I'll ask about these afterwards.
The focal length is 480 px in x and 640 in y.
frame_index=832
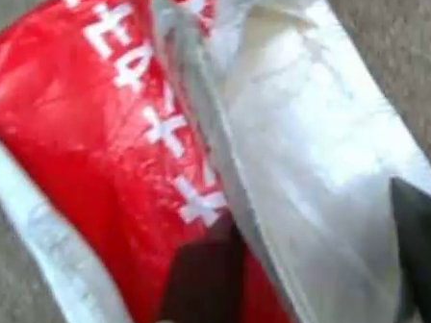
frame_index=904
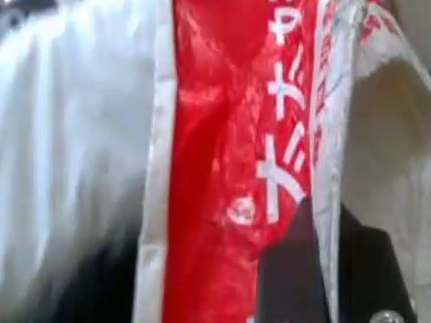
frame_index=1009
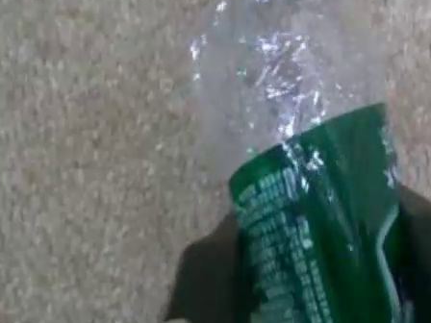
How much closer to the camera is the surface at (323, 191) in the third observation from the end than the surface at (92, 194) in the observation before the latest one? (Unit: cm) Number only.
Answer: 44.8
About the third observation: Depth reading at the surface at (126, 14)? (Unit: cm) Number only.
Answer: 17.0
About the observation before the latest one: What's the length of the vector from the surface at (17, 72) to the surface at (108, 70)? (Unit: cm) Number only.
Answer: 9.6
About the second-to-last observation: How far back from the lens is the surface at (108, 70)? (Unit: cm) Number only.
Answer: 58.1
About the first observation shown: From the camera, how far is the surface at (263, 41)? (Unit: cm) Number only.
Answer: 11.6
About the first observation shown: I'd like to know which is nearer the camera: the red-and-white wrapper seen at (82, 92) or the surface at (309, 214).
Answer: surface at (309, 214)
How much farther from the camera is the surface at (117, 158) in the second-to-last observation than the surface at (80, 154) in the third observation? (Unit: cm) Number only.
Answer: 40.7
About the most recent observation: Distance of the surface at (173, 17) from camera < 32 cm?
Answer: Yes
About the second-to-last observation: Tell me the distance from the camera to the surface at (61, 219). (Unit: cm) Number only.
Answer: 54.5
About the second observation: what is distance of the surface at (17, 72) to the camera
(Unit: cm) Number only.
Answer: 56.4
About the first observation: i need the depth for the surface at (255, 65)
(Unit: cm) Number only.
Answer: 11.5
